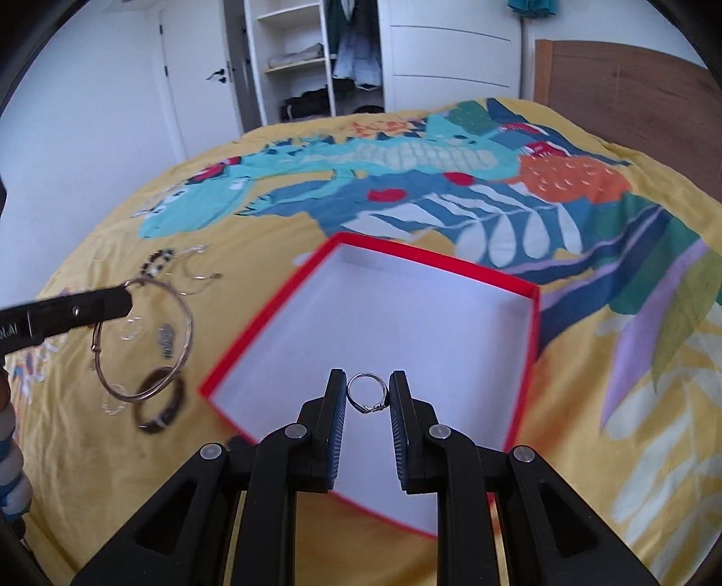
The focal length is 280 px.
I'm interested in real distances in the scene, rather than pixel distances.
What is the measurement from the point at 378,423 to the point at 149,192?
1076mm

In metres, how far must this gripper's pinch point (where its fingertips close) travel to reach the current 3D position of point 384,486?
0.086

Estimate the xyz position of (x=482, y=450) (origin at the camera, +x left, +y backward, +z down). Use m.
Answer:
(-0.035, -0.072, 0.044)

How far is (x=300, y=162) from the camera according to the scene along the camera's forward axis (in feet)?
1.858

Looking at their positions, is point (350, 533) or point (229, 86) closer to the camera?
point (350, 533)

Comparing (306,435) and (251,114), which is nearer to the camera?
(306,435)

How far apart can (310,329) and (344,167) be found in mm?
393

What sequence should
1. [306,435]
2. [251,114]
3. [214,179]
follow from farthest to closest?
[251,114]
[214,179]
[306,435]

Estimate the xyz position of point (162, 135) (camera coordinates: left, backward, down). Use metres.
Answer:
(1.736, -1.522, -1.462)

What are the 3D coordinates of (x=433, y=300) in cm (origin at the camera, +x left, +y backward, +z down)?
(-6.1, -25.1, -0.7)

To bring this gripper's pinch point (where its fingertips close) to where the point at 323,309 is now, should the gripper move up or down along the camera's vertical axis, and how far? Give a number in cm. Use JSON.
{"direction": "up", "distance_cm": 3.5}

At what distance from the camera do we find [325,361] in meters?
0.224

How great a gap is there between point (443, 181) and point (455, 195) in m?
0.045

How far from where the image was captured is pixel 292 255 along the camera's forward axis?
0.317 meters

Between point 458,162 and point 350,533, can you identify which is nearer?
point 350,533

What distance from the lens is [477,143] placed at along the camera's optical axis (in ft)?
1.934

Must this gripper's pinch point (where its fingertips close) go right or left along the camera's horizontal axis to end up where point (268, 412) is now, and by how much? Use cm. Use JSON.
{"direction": "left", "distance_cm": 7.8}

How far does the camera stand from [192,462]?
0.188 feet

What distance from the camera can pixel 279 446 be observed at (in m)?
0.069

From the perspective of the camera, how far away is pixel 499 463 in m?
0.066

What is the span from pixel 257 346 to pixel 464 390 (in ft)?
0.567

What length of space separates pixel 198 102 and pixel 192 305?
2.092 m

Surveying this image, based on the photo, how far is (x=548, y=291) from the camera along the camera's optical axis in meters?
0.239

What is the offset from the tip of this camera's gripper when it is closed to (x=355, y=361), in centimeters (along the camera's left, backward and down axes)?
(1.0, -9.2, 0.7)

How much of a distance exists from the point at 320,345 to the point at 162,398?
6.58 inches

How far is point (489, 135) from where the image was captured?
1.937ft

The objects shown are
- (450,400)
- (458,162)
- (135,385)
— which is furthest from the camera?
(458,162)
